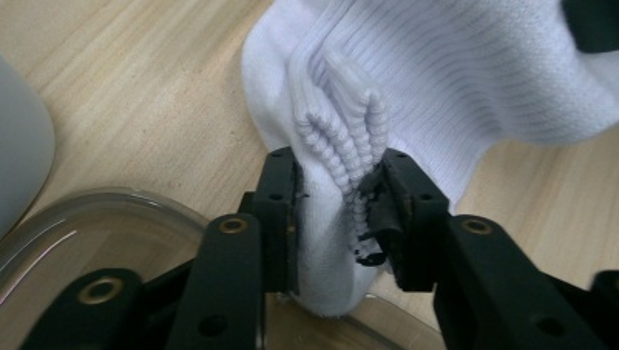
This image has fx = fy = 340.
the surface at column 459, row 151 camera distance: 4 in
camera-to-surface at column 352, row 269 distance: 4 in
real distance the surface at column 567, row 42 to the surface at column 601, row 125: 1 in
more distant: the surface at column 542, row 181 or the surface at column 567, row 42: the surface at column 542, row 181
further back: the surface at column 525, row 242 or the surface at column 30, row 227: the surface at column 525, row 242
